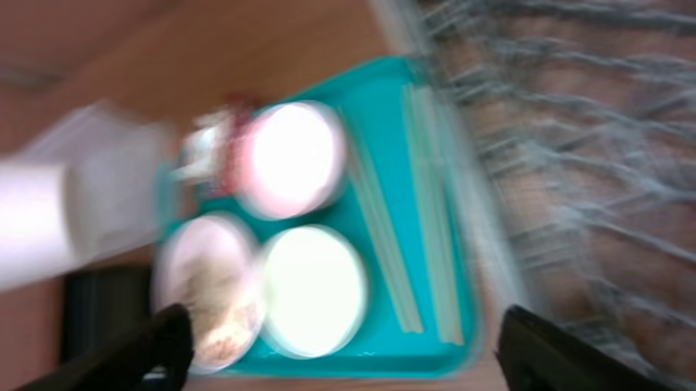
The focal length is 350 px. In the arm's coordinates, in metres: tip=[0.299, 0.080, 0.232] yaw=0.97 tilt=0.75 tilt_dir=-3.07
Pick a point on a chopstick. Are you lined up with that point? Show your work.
Chopstick: at (361, 168)
Spot straight below the gripper: (487, 268)
Error right in the picture: about -0.118 m
Error up in the picture: about 0.098 m
Picture right, in the arm's axes = (cos(yaw), sin(yaw)) = (cos(0.97), sin(0.97)) = (0.565, 0.825)
Picture up, in the arm's axes = (-sin(yaw), cos(yaw)) = (-0.825, 0.565)
Move = error right * picture right + error up * picture up = -0.118 * (0.565, 0.825) + 0.098 * (-0.825, 0.565) = (-0.148, -0.042) m
New position = tip + move = (0.299, 0.080) + (-0.148, -0.042) = (0.151, 0.038) m
Distance to move = sqrt((-0.148)^2 + (-0.042)^2) = 0.154 m
Lined up (within 0.02 m)? 0.154 >= 0.02, so no
